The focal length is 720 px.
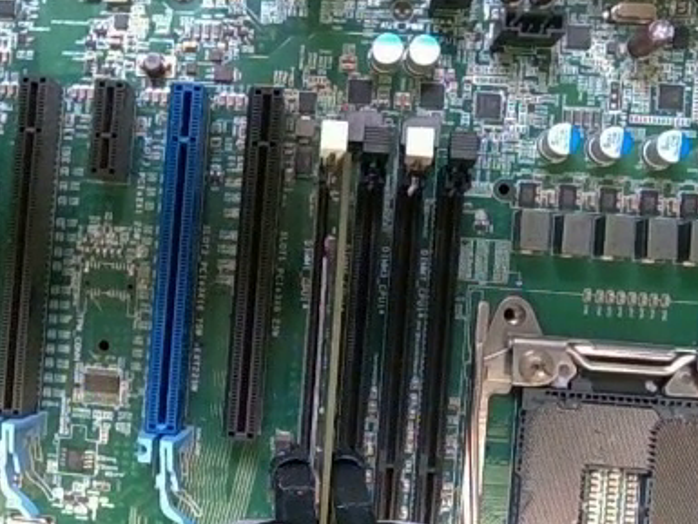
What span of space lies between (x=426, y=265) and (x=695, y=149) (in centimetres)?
7.4

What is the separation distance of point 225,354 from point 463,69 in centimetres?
9.8

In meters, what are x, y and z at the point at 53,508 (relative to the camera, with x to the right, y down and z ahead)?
(-0.080, 0.067, 0.183)

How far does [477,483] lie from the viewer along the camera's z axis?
7.30 inches

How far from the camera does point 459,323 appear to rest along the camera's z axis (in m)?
0.190

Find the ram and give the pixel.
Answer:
(338,307)

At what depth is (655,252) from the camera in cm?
18.6

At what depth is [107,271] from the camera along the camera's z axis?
187 mm

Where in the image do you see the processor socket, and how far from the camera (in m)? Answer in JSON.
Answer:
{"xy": [624, 454], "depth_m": 0.188}

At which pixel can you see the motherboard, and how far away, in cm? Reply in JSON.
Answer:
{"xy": [100, 291], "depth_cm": 18.7}

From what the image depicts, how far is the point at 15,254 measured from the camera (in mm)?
176

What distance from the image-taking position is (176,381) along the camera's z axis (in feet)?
0.582

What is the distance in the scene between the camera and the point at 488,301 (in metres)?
0.190

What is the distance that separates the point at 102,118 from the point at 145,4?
36mm

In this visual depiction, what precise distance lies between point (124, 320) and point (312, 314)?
51 millimetres

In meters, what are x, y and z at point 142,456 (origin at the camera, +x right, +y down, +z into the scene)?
(-0.051, 0.048, 0.171)

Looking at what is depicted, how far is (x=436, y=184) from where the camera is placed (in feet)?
0.621
